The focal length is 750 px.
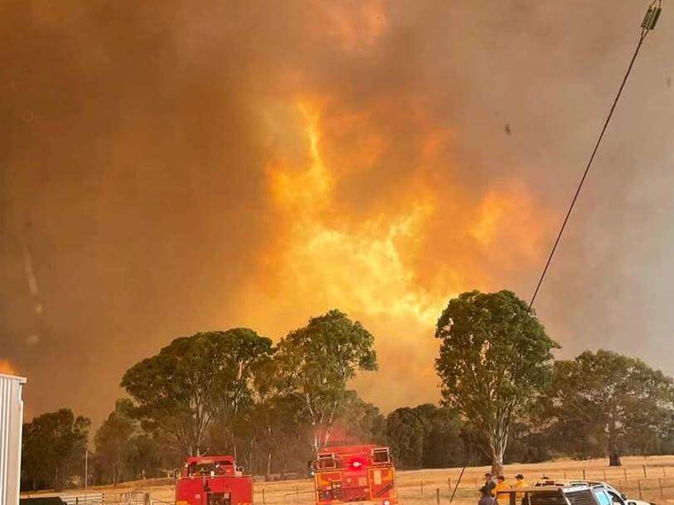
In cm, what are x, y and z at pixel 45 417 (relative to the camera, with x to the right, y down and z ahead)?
(-2108, 1197, 5409)

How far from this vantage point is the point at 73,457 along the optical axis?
186 feet

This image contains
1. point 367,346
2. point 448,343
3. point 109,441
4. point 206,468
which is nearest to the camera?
point 206,468

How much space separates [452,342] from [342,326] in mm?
10952

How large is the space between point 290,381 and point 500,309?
53.0ft

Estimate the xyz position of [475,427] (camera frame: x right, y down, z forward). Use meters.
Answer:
(6.57, 8.34, 36.07)

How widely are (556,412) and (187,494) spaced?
2040 centimetres

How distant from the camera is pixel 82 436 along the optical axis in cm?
5578

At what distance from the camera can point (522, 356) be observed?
34.1m

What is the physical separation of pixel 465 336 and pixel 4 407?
2125 cm

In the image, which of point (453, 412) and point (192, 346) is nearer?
point (453, 412)

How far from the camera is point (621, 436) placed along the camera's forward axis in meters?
38.7

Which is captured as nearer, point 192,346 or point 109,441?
point 192,346

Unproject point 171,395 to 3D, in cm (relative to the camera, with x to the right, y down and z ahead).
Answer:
(-1024, 884, 4634)

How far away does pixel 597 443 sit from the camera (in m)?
38.6

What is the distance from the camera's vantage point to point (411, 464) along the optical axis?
5078 centimetres

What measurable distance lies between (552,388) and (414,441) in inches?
626

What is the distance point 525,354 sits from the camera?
34.2m

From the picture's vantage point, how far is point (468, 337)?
3439 cm

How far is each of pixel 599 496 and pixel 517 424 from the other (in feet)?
73.7

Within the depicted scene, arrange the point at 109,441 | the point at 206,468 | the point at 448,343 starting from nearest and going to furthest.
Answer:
1. the point at 206,468
2. the point at 448,343
3. the point at 109,441

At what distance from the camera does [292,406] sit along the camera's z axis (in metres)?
45.9

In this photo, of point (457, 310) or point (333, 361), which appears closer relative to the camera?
point (457, 310)
